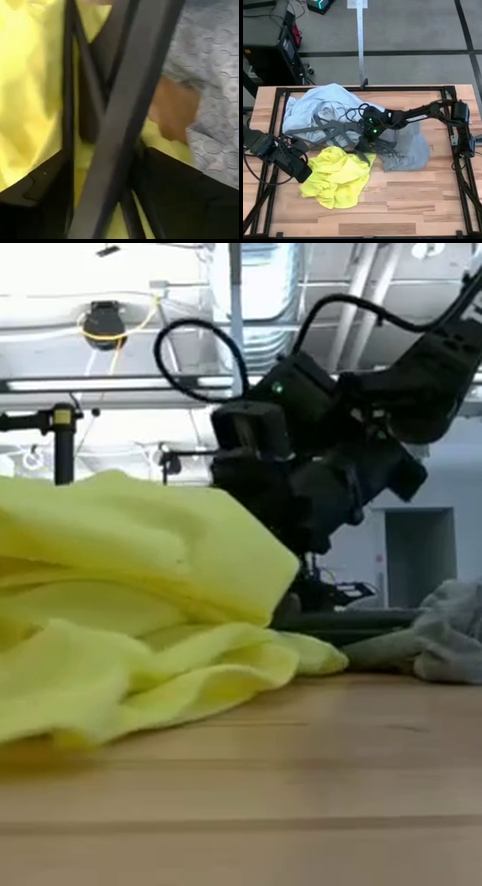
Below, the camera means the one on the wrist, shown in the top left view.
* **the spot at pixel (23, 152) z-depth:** 0.130 metres
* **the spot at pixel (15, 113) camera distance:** 0.132 metres
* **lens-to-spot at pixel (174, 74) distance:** 0.150 metres
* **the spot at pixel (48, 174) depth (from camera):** 0.070 metres
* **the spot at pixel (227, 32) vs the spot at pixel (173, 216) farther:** The spot at pixel (227, 32)
